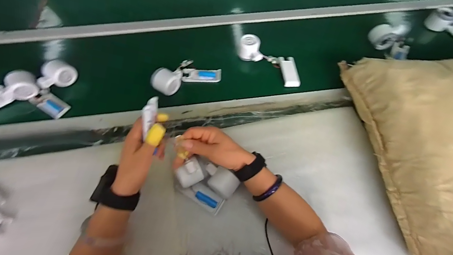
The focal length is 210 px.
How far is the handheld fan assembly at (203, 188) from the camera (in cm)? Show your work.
Endpoints: (181, 165), (229, 198)
Physical size ≈ 11.4 cm
Size in pixels = √((229 − 181)² + (198 − 165)²) = 58 px
Depth = focal length × physical size / size in pixels = 210 × 11.4 / 58 = 41.3 cm
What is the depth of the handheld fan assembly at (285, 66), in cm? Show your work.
Endpoints: (239, 43), (300, 81)
Physical size ≈ 20.6 cm
Size in pixels = √((300 − 239)² + (81 − 43)²) = 72 px
Depth = focal length × physical size / size in pixels = 210 × 20.6 / 72 = 60.1 cm
